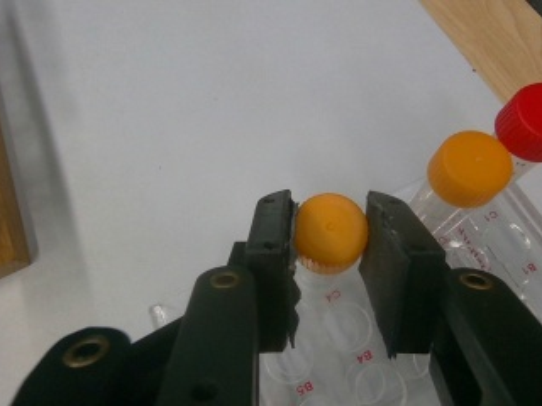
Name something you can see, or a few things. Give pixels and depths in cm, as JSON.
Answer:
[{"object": "orange-capped tube", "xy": [329, 232], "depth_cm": 8.9}]

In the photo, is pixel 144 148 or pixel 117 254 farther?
pixel 144 148

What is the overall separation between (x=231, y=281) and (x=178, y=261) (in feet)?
0.521

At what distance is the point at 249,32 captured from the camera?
11.20 inches

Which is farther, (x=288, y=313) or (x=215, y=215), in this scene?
(x=215, y=215)

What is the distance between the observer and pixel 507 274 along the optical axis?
135 mm

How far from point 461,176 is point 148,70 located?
9.79 inches

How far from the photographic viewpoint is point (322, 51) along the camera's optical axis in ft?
0.892

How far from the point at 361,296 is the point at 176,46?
24.0cm

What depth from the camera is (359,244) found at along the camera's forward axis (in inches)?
3.53

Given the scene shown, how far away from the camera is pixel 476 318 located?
6.0 centimetres

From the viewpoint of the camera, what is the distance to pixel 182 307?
213 millimetres

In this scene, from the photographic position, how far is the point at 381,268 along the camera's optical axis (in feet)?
0.282

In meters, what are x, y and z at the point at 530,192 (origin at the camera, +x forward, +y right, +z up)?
(0.217, 0.161, 0.007)

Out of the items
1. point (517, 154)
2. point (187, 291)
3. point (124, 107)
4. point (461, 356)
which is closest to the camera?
point (461, 356)

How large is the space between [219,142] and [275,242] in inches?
7.23

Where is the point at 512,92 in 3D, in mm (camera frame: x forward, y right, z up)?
(266, 182, 84)

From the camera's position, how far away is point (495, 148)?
3.92 inches
